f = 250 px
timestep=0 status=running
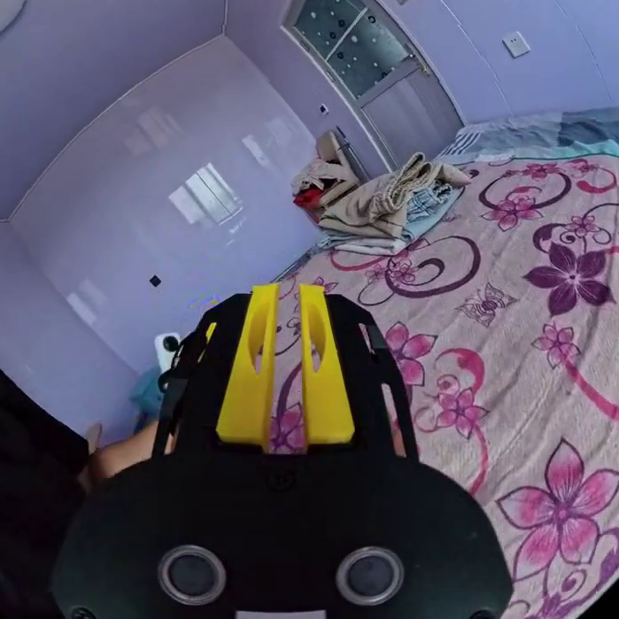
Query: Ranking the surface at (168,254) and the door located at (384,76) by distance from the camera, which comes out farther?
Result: the surface at (168,254)
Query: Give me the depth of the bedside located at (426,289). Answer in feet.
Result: The camera is 1.5 feet from the bedside located at (426,289).
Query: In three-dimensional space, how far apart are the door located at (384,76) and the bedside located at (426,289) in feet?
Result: Around 5.3 feet.
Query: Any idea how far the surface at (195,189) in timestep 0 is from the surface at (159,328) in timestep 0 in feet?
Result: Close to 4.9 feet.
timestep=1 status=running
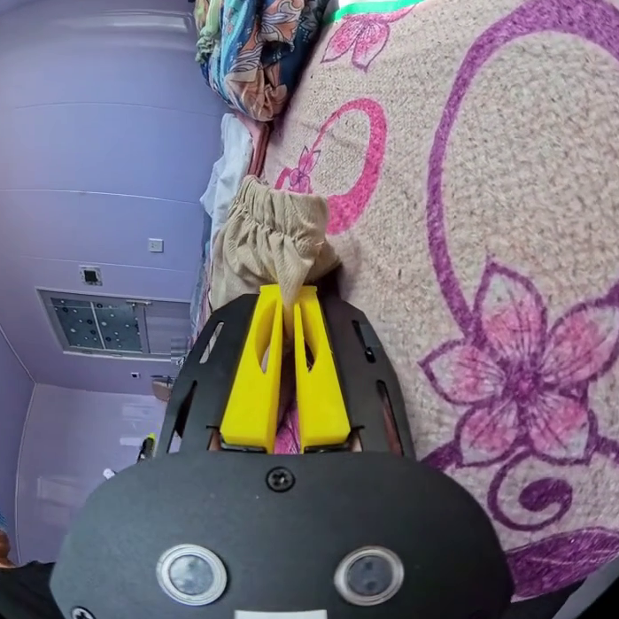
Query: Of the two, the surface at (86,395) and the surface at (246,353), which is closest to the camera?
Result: Pretty sure it's the surface at (246,353).
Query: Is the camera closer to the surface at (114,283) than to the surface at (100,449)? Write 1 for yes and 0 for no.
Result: 1
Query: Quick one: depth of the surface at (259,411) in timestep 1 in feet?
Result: It's 0.2 feet away.
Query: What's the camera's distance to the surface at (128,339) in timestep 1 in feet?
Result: I'd estimate 6.6 feet.
